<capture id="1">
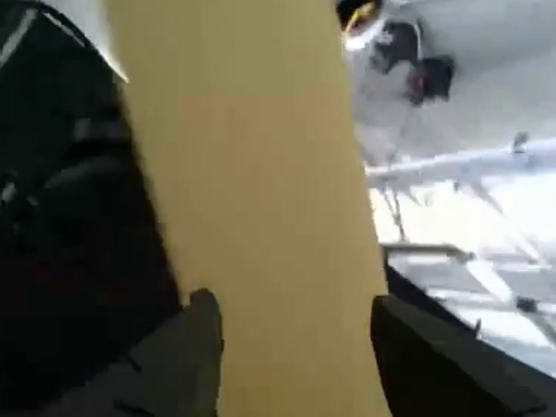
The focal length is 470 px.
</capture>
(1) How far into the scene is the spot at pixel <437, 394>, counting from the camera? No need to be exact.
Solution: 0.08 meters.
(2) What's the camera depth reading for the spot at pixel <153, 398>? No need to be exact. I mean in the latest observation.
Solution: 0.06 meters.
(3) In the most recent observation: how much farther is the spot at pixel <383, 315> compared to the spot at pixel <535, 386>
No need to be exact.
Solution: 0.03 meters.
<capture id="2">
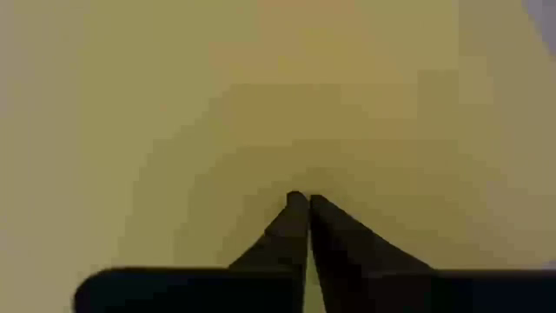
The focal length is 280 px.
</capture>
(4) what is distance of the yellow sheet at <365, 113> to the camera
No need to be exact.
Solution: 0.12 meters.
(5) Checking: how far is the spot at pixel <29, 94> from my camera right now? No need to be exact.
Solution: 0.12 meters.
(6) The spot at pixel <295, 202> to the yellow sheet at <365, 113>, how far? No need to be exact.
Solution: 0.05 meters.
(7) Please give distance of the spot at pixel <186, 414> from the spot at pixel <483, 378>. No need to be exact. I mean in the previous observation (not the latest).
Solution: 0.04 meters.
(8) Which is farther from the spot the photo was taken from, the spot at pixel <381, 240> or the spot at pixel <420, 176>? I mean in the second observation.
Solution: The spot at pixel <420, 176>.
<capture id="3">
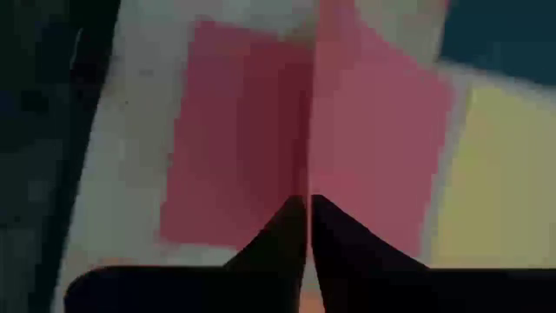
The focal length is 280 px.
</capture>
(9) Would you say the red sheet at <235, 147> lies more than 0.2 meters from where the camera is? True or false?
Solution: True.
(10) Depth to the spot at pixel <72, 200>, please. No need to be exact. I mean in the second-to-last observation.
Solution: 0.12 meters.
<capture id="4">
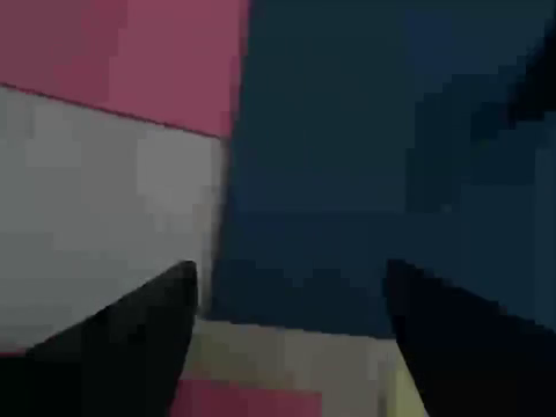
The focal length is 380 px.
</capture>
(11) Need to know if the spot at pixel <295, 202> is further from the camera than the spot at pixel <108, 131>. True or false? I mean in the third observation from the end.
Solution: False.
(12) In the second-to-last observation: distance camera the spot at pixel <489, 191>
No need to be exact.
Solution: 0.34 meters.
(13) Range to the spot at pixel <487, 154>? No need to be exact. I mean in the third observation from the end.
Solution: 0.11 meters.
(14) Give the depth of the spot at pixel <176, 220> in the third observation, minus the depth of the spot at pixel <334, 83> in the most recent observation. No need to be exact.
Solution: 0.14 meters.
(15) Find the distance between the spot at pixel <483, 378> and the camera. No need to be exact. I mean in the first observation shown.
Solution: 0.07 meters.
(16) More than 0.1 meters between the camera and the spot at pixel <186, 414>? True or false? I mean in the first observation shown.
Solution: False.
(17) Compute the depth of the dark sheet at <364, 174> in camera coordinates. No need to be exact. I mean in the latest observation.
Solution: 0.15 meters.
